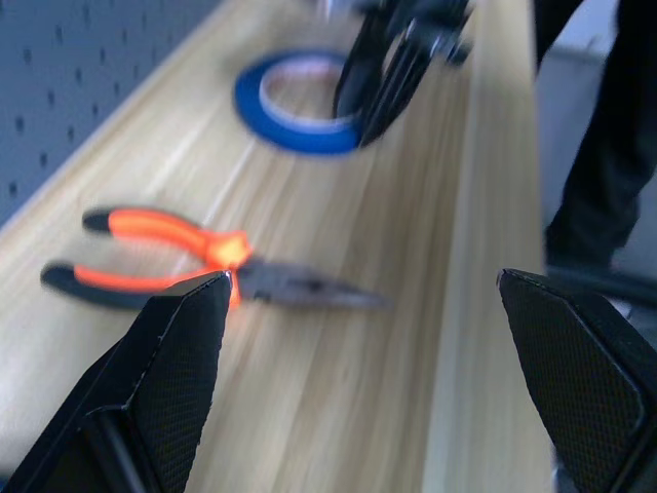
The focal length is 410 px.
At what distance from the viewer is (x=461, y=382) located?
7.35 inches

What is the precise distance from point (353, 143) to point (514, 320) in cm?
19.8

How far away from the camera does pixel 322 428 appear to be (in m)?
0.171

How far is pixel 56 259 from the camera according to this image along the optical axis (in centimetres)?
20.6

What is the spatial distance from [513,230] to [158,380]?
0.751 feet

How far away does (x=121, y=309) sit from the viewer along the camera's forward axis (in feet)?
0.622

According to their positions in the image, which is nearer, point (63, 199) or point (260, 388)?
point (260, 388)

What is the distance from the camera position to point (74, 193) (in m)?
0.231

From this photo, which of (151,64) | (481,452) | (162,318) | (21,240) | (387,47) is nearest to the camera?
(162,318)

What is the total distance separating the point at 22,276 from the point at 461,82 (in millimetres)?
327

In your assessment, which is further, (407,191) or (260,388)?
(407,191)

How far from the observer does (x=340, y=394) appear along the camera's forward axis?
179 millimetres

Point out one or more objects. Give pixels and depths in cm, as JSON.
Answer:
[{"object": "tape", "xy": [299, 103], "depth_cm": 29.3}, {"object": "pliers", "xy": [228, 250], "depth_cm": 20.3}]

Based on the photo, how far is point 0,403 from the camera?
16.7 cm

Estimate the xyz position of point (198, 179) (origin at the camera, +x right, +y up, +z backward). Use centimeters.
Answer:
(-7.9, 4.2, -24.5)

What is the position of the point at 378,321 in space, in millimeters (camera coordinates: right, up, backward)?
(25, -36, -201)

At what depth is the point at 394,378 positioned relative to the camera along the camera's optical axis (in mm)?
185

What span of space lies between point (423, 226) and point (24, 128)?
0.225m
